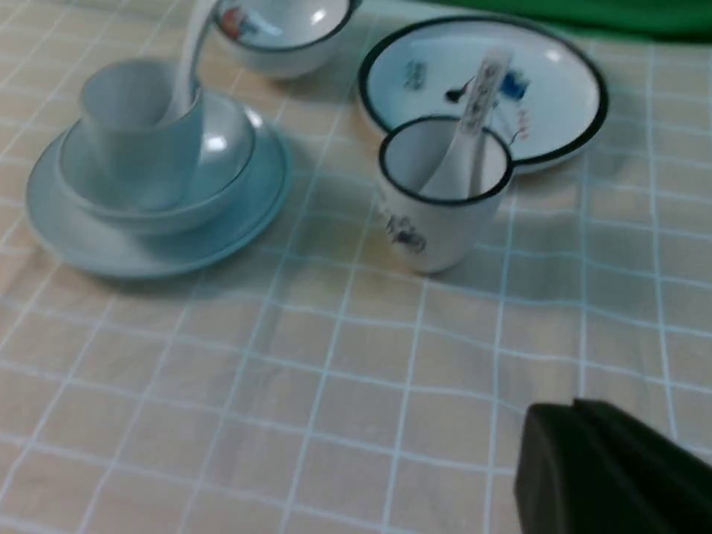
The distance between the lens and the surface at (633, 363) is 0.395 m.
In camera coordinates, the surface at (706, 107) has a depth of 0.552 m.
Seen from the camera, the surface at (670, 291) lies at a depth of 0.432 m.
Of the surface at (670, 219) and the surface at (223, 495), the more remote from the camera is the surface at (670, 219).
Relative to the camera, the surface at (344, 293) sits at a depth of 0.424 m.
The 3D distance between the surface at (470, 240) and the surface at (670, 291) comes to 0.134 m.
The direct distance between the surface at (223, 495) and the surface at (670, 219) works out to 0.346 m.
The direct distance between the surface at (344, 293) and the surface at (633, 363) works out to 0.173 m.
